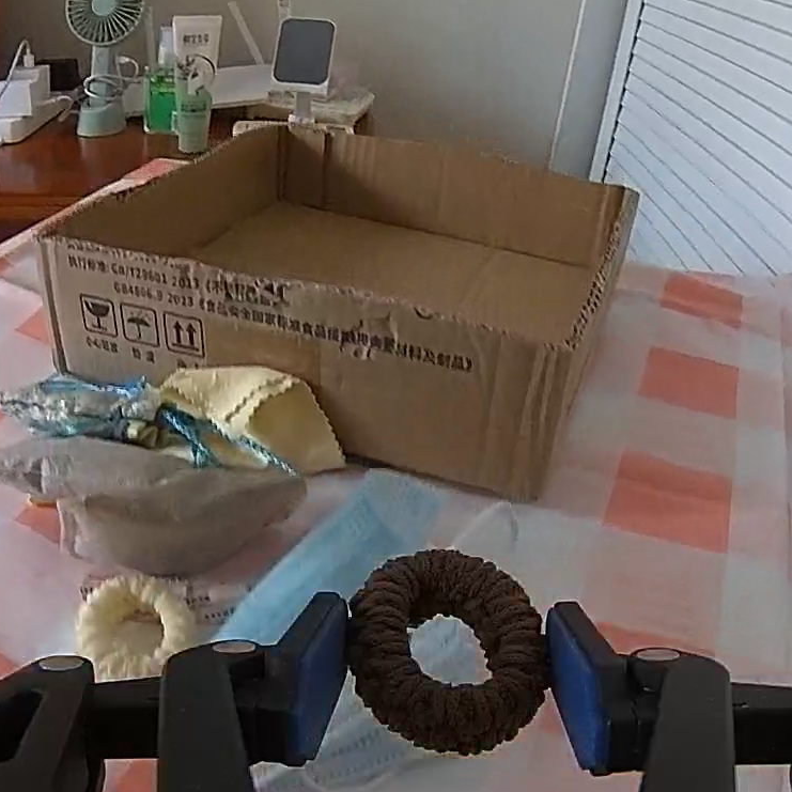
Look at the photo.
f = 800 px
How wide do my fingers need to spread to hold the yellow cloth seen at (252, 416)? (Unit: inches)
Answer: 1.2 in
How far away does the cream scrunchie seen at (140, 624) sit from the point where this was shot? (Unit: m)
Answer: 0.259 m
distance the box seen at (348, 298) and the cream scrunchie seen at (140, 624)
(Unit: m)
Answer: 0.143 m
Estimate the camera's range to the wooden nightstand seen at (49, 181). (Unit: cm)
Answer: 72.3 cm
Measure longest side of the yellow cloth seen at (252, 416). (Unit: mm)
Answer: 72 mm
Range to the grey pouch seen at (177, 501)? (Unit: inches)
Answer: 10.0 in
